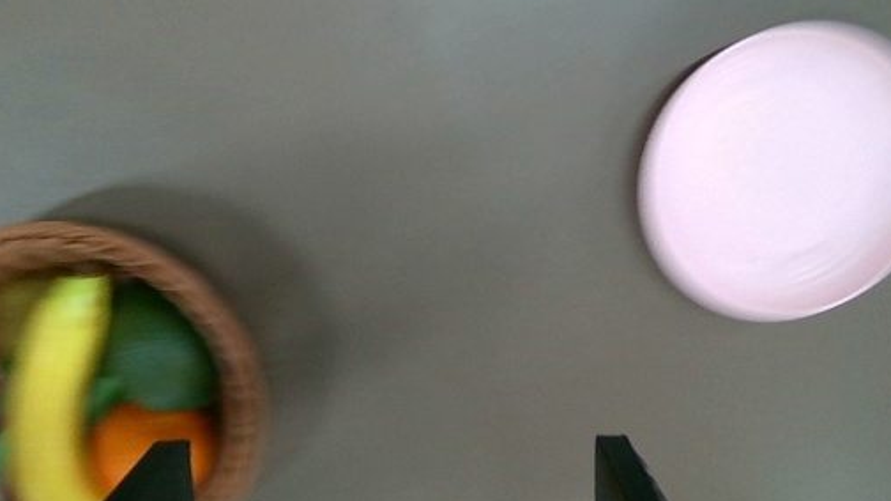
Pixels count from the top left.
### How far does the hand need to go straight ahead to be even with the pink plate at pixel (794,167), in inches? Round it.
12 inches

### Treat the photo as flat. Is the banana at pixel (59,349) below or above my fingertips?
Above

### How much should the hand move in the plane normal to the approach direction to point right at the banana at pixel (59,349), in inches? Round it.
8 inches left, then 2 inches down

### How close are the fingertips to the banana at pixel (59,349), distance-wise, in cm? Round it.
32 centimetres

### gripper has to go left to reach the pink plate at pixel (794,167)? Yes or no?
No

